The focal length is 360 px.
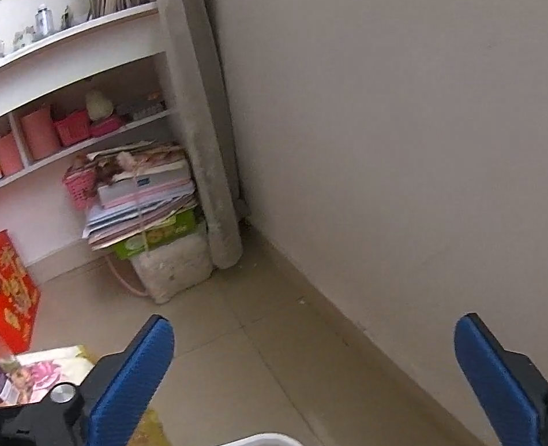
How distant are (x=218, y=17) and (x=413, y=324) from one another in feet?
2.524

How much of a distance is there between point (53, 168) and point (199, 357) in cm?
82.9

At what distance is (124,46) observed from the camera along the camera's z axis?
69.2 cm

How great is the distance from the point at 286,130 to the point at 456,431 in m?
0.586

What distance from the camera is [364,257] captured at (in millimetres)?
536

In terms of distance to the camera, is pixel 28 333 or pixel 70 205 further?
pixel 70 205

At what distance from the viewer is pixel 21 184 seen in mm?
1016

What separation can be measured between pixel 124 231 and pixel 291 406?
1.888 ft

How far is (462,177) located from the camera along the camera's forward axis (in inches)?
11.97

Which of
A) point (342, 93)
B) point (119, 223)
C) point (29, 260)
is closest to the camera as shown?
point (342, 93)

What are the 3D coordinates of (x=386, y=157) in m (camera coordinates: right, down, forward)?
(0.133, -0.078, 0.404)

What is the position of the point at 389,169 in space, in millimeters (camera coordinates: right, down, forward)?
(138, -64, 407)

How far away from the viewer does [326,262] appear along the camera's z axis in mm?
674

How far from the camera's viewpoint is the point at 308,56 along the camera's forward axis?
47.0 cm

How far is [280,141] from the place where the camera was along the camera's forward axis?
2.191ft

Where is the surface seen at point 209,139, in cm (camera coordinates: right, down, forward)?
(-15.8, -19.9, 83.1)

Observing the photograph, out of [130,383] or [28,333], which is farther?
[28,333]

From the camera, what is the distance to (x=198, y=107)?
78.9 cm

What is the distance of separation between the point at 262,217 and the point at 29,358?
661 millimetres

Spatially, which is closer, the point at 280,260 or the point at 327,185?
the point at 327,185

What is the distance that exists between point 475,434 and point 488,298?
24.0cm

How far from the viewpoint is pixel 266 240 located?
0.964 m

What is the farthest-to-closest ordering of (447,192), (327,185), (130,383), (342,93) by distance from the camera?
(327,185)
(342,93)
(447,192)
(130,383)
